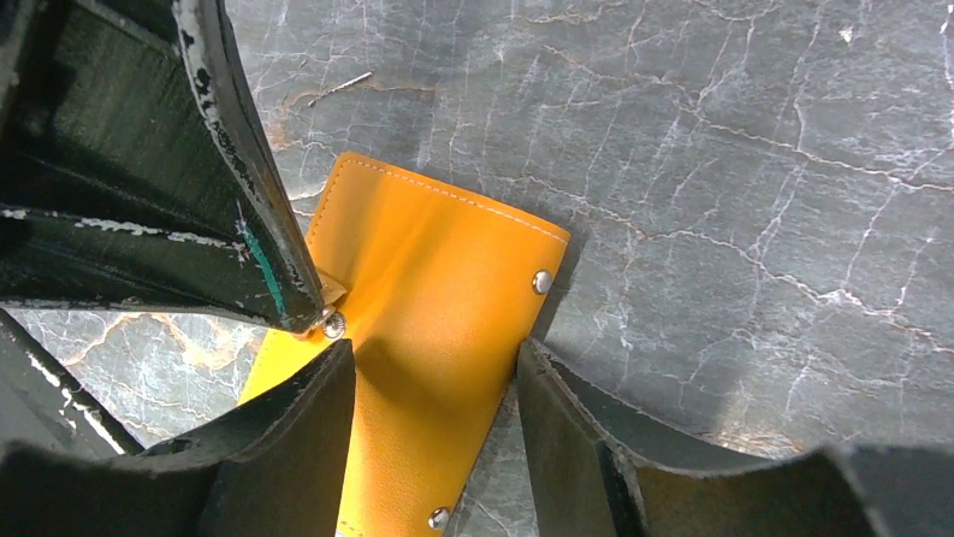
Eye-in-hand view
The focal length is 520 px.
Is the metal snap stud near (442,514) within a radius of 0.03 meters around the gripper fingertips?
No

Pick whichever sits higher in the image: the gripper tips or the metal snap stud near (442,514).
The gripper tips

